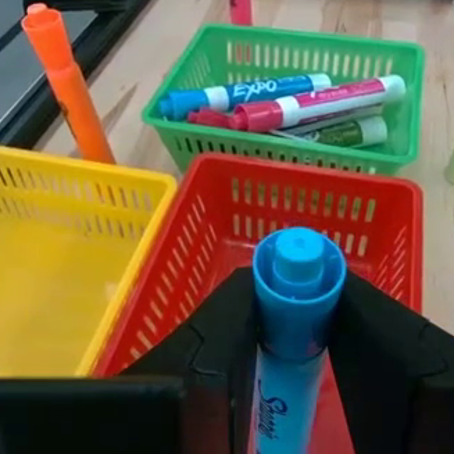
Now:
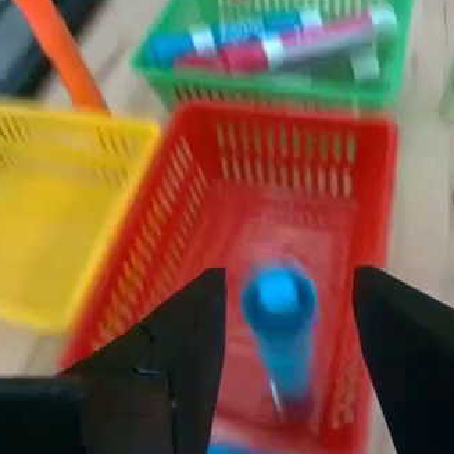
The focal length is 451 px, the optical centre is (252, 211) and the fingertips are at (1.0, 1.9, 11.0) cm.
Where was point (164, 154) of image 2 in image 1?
[180, 206]
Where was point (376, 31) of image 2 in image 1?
[387, 95]
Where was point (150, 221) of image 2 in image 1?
[163, 276]
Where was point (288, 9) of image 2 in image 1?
[299, 69]
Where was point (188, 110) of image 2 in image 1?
[203, 162]
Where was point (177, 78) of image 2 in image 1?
[190, 131]
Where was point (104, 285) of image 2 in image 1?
[119, 339]
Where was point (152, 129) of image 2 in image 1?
[166, 180]
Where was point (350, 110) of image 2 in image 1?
[366, 170]
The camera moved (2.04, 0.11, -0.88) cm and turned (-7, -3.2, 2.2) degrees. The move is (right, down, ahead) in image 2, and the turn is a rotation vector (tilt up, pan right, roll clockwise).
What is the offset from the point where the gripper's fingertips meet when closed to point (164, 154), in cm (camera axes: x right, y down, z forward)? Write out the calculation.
In image 1: (180, 206)
Lens distortion: small
Corrected for the turn = (180, 206) rotated by (7, 3.2, -2.2) degrees = (204, 153)
Parallax in x = 204 - 164 = 40 px
Pixels from centre = 204 - 252 = -48 px
Depth = (focal length × move right - pixels from centre × move ahead) / parallax = (451 × 2.04 - (-48) × (-0.88)) / 40 = (920.04 - 42.24) / 40 = 877.8 / 40 = 21.9 cm
Right of the camera = (x - centre x) × depth / focal length = (164 - 252) × 21.9 / 451 = -4.3 cm
Down from the camera = (y - centre y) × depth / focal length = (154 - 211) × 21.9 / 451 = -2.8 cm
Offset = (right, down, depth) - fingertips = (-4.3, -2.8, 21.9) - (1.0, 1.9, 11.0) = (-5.3, -4.7, 10.9) cm
Between the fingers? no
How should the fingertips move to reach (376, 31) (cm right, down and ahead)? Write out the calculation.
In image 1: (387, 95)
Lens distortion: small
Corrected for the turn = (387, 95) rotated by (7, 3.2, -2.2) degrees = (415, 25)
Parallax in x = 415 - 376 = 39 px
Pixels from centre = 415 - 252 = 163 px
Depth = (focal length × move right - pixels from centre × move ahead) / parallax = (451 × 2.04 - 163 × (-0.88)) / 39 = (920.04 - (-143.44)) / 39 = 1063.48 / 39 = 27.3 cm
Right of the camera = (x - centre x) × depth / focal length = (376 - 252) × 27.3 / 451 = 7.5 cm
Down from the camera = (y - centre y) × depth / focal length = (31 - 211) × 27.3 / 451 = -10.9 cm
Offset = (right, down, depth) - fingertips = (7.5, -10.9, 27.3) - (1.0, 1.9, 11.0) = (6.5, -12.8, 16.3) cm
Between the fingers? no
